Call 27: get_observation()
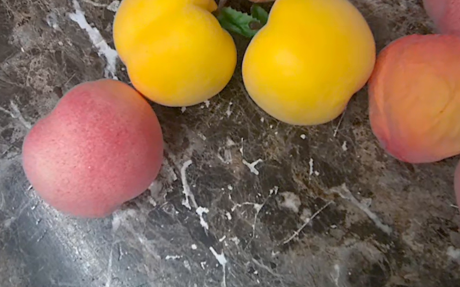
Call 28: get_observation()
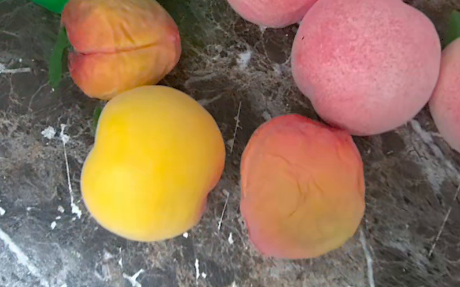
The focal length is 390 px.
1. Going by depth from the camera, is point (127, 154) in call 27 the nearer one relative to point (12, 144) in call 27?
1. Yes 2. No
1.
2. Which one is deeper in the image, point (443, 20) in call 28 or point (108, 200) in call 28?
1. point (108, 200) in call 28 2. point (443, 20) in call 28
2.
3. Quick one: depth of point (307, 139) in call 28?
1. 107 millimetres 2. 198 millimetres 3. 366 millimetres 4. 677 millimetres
2.
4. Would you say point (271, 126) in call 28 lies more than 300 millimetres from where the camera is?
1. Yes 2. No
2.
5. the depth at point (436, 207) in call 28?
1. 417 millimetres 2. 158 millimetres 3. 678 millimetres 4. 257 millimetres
4.
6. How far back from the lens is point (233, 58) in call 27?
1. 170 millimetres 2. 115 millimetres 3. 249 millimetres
3.
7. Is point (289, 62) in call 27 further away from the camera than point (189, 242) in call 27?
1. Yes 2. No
2.
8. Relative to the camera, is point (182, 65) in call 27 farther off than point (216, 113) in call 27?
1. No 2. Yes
1.
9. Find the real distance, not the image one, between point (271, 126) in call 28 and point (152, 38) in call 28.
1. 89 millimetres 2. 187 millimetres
1.
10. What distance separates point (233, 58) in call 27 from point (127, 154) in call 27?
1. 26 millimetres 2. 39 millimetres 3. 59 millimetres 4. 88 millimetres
4.
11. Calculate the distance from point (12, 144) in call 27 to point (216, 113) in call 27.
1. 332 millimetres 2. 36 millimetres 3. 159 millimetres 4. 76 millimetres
3.
